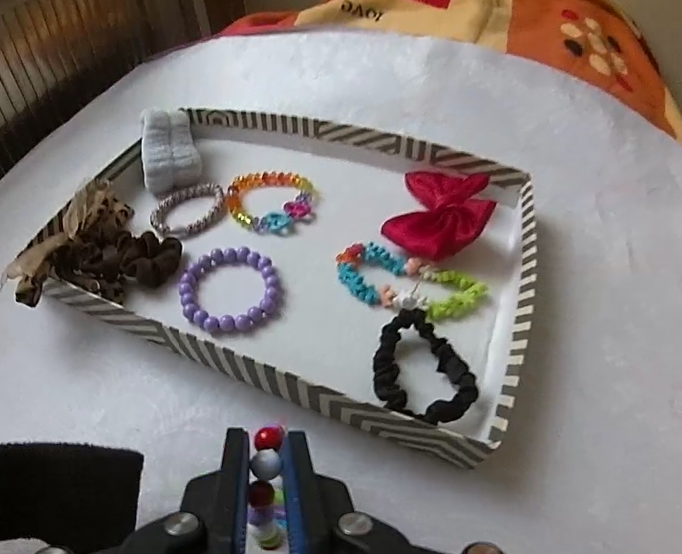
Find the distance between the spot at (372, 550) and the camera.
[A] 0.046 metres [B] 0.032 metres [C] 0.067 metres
C
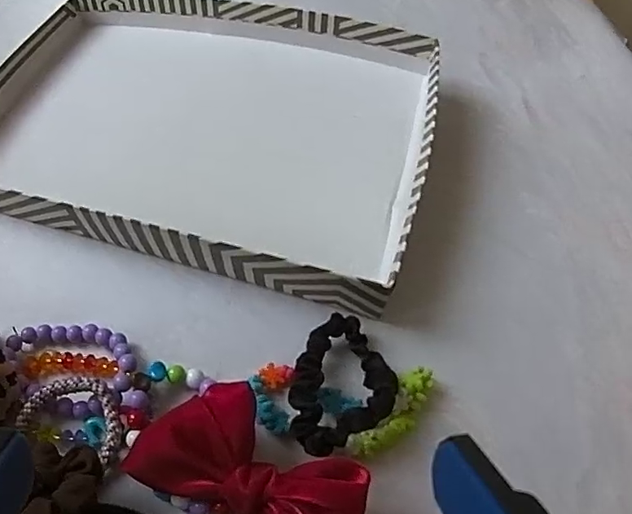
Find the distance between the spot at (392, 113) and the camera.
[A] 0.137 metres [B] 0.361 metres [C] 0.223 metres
B
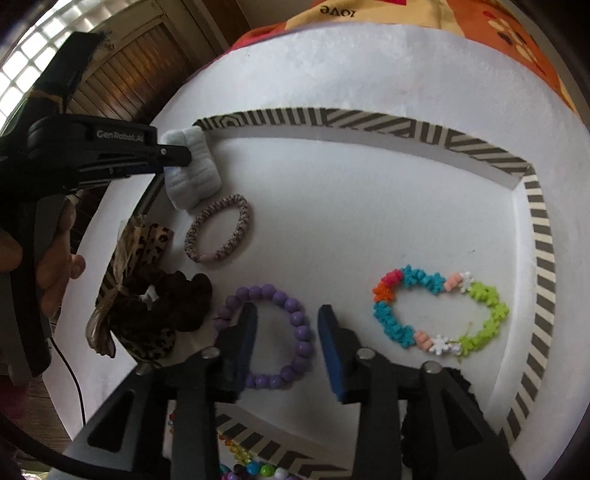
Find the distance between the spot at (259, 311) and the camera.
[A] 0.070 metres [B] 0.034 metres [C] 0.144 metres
C
